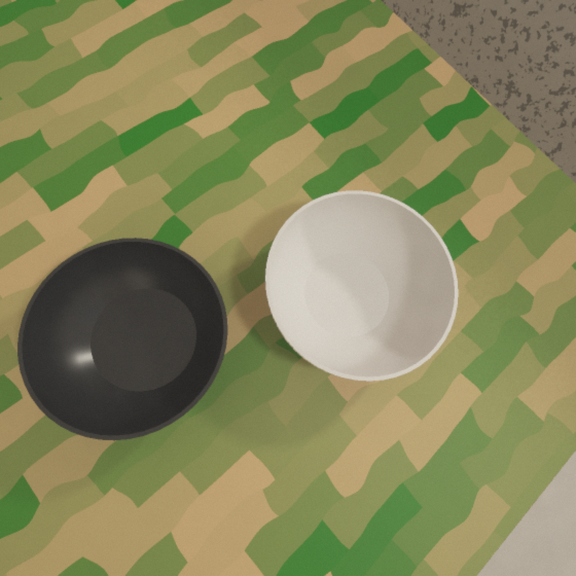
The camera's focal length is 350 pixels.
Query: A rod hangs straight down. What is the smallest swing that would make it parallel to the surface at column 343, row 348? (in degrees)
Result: 55
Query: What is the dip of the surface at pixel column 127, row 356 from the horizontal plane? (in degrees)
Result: 0
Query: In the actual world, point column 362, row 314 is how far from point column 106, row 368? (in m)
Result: 0.223
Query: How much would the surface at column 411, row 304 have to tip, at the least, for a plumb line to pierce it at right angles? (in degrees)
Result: 40
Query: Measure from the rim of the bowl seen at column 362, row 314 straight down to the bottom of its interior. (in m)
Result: 0.051
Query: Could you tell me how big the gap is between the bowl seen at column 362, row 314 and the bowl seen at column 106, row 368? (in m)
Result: 0.032
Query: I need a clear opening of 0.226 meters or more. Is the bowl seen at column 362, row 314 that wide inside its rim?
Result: No.
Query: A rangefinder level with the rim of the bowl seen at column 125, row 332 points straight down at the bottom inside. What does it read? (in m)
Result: 0.043
